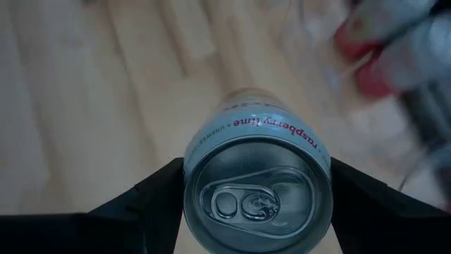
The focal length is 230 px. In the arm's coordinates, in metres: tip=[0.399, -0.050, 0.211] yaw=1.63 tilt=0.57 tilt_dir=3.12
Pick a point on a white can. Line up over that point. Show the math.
White can: pixel (257, 185)
Going straight down, the gripper lands at: (249, 166)
Offset right in the picture: about 0.000 m
Offset up in the picture: about -0.007 m
Picture right, in the arm's axes = (cos(yaw), sin(yaw)) = (cos(1.63), sin(1.63)) = (-0.059, 0.998)
Picture up, in the arm's axes = (-sin(yaw), cos(yaw)) = (-0.998, -0.059)
Move = offset right * picture right + offset up * picture up = 0.000 * (-0.059, 0.998) + (-0.007) * (-0.998, -0.059) = (0.007, 0.000) m
Target = tip + move = (0.399, -0.050) + (0.007, 0.000) = (0.406, -0.050) m
Length of the move = sqrt(0.007^2 + 0.000^2) = 0.007 m
Lined up already (within 0.02 m)? 0.007 < 0.02, so yes
